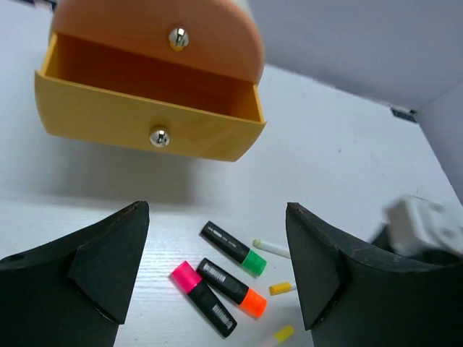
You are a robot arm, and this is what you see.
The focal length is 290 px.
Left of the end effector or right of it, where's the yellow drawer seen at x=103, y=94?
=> left
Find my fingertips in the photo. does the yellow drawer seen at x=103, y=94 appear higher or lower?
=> higher
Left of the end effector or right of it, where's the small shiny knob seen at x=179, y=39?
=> left
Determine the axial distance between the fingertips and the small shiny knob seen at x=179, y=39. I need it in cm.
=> 18.5 centimeters
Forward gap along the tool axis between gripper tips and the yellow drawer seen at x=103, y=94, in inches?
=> 5.2 inches
